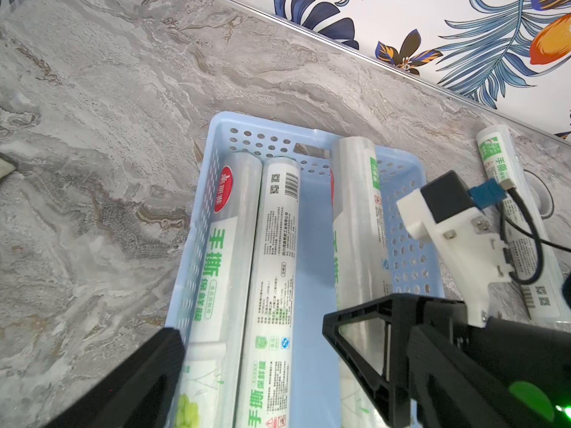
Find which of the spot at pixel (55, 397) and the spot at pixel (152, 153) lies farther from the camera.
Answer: The spot at pixel (152, 153)
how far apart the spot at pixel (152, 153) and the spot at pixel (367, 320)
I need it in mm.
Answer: 294 mm
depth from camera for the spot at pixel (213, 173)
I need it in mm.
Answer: 249 mm
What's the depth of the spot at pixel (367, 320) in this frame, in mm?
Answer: 184 mm
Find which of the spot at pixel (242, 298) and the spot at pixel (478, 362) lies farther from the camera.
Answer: The spot at pixel (242, 298)
